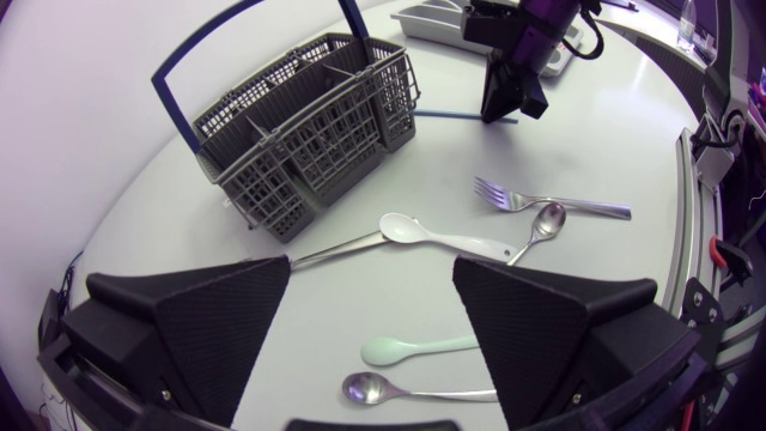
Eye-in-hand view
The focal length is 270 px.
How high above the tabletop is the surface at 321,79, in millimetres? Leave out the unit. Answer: 97
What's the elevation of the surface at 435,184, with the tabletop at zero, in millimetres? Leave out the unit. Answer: 0
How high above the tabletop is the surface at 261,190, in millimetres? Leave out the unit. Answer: 80
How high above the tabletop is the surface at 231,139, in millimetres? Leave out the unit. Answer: 101
